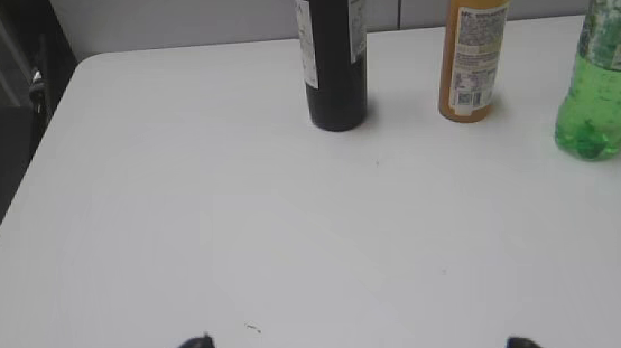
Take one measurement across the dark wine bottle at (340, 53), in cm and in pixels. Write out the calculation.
Physical span ≈ 5.6 cm
Edge pixels: (303, 55), (365, 53)
Span in pixels = √((365 - 303)² + (55 - 53)²) = 62 px
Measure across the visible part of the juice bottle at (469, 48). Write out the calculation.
Physical span ≈ 4.7 cm
Edge pixels: (445, 46), (498, 52)
Span in pixels = √((498 - 445)² + (52 - 46)²) = 53 px
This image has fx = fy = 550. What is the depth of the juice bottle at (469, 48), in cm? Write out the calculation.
Distance from the camera = focal length · physical span / span in pixels = 550 · 4.7 / 53 = 48.8 cm
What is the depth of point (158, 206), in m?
0.475
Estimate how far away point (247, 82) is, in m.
0.603
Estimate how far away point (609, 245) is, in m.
0.420
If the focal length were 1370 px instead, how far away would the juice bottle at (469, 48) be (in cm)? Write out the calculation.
Distance from the camera = focal length · physical span / span in pixels = 1370 · 4.7 / 53 = 121.5 cm
